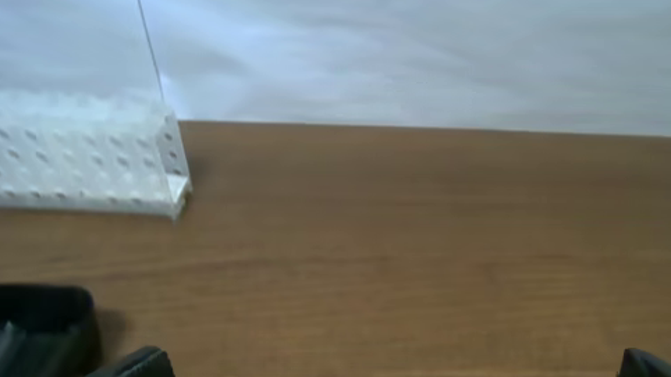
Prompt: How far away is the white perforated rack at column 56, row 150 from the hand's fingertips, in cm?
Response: 42.8 centimeters

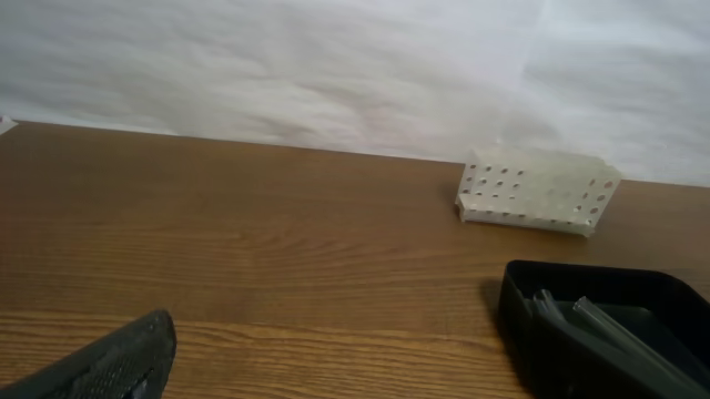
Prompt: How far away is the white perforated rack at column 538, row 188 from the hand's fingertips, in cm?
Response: 44.8 centimeters

